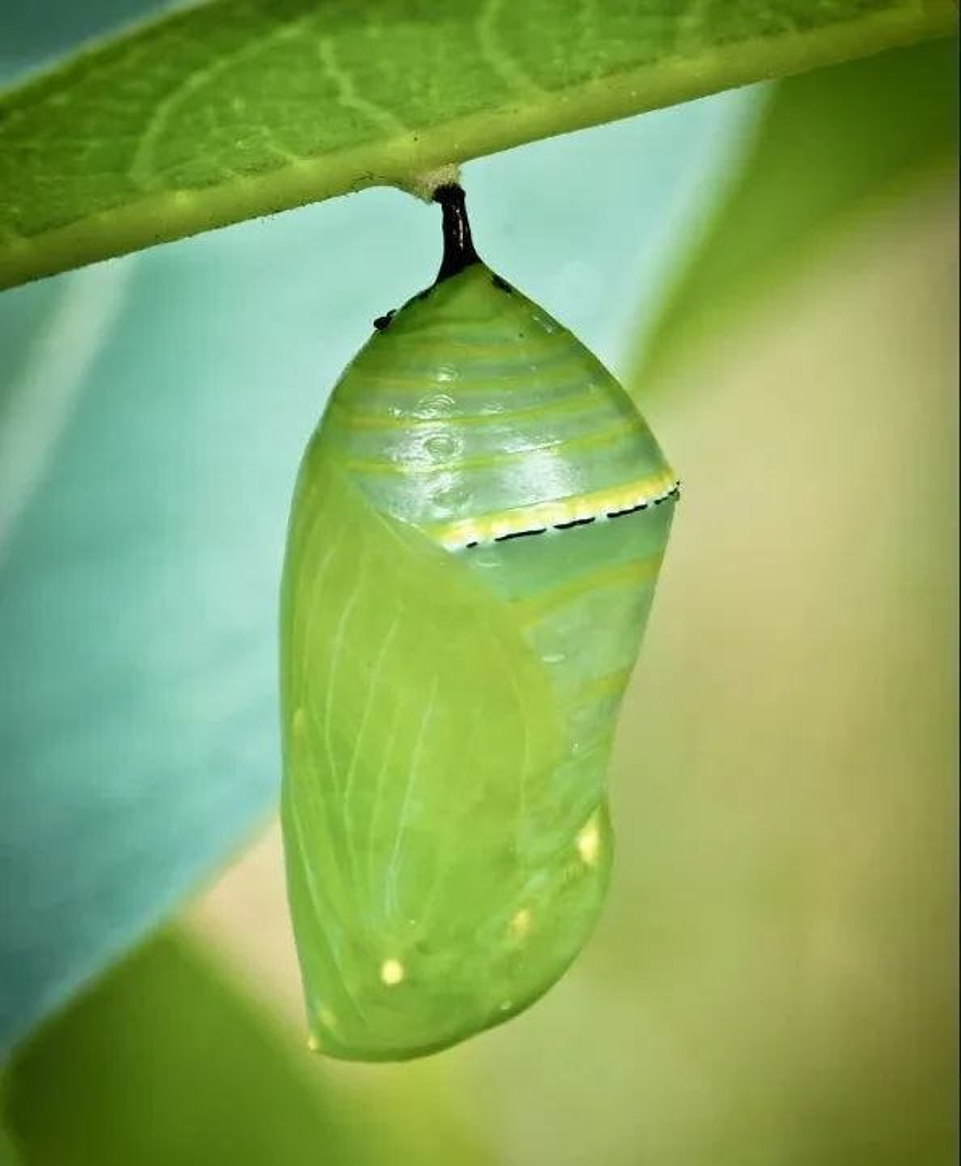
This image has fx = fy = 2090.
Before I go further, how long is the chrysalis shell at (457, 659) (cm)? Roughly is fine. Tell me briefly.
Approximately 3 centimetres.
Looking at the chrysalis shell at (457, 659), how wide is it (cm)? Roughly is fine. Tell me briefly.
Best guess: 1 centimetre.
